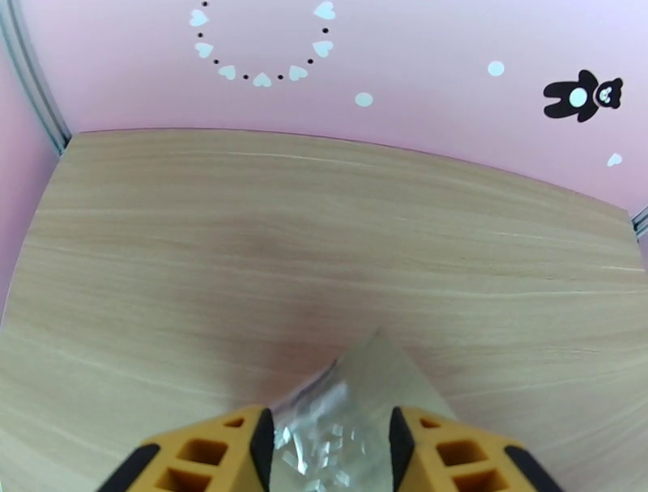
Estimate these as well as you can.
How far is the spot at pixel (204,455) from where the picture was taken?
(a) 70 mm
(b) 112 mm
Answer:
(a) 70 mm
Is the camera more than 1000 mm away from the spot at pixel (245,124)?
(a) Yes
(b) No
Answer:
(b) No
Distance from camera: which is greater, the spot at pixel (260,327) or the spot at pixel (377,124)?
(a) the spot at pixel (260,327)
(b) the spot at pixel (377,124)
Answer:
(b) the spot at pixel (377,124)
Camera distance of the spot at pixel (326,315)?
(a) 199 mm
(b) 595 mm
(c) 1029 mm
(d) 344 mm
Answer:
(d) 344 mm
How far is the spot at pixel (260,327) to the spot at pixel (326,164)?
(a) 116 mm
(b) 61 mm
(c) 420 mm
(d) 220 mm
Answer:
(d) 220 mm
